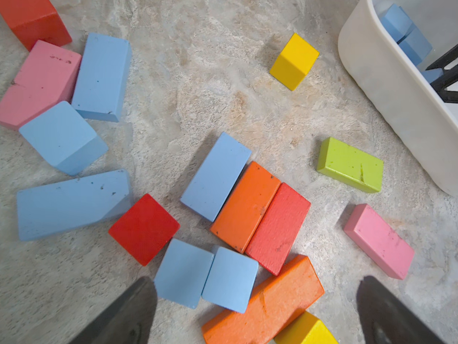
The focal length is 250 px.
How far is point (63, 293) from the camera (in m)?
0.148
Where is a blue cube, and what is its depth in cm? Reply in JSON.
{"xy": [101, 85], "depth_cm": 17.3}
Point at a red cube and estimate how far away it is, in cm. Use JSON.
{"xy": [147, 226], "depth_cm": 14.6}
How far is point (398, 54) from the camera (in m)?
0.202
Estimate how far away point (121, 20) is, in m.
0.206
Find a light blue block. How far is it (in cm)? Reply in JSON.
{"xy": [57, 208], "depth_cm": 14.6}
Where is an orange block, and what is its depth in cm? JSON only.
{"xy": [235, 224], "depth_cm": 17.5}
